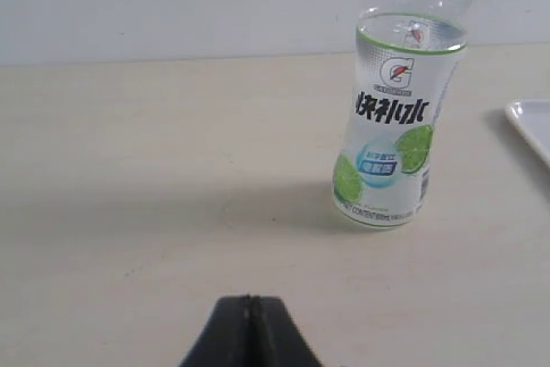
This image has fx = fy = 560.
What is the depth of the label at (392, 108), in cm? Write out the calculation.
Physical size ≈ 14.3 cm
Edge pixels: (362, 223), (414, 27)
Size in the image = √((414 − 362)² + (223 − 27)²) = 203 px
Depth = focal length × physical size ÷ size in the image = 560 × 14.3 ÷ 203 = 39.4 cm
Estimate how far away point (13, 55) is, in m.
0.616
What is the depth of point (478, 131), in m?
0.534
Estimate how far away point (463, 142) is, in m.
0.517
